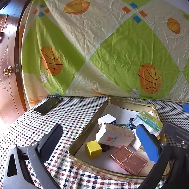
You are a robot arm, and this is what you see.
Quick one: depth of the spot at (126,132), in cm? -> approx. 17.1cm
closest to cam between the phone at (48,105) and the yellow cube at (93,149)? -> the yellow cube
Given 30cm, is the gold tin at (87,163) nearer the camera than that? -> yes
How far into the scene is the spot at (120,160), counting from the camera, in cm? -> approx. 13.4cm
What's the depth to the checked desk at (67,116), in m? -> approx. 0.314m
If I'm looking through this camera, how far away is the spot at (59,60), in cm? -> approx. 39.9cm
